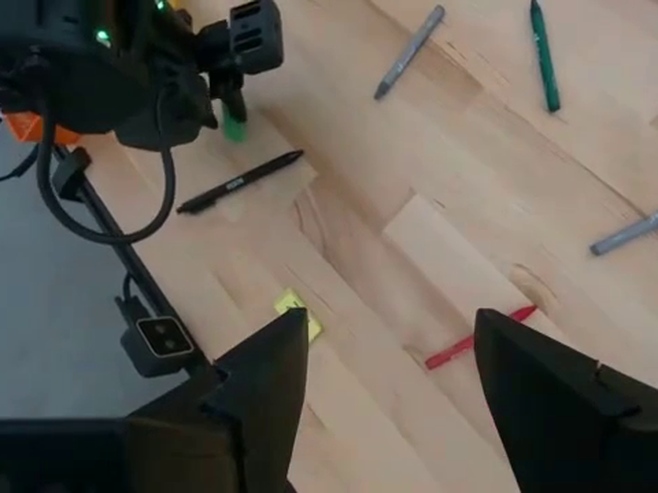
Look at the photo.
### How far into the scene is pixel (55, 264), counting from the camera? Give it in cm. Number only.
180.1

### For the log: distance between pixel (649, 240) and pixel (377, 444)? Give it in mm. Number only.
240

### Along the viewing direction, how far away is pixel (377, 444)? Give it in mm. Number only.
338

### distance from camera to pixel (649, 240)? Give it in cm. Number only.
27.5

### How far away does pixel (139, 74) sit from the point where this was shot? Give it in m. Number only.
0.253

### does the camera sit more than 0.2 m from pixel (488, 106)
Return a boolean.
true

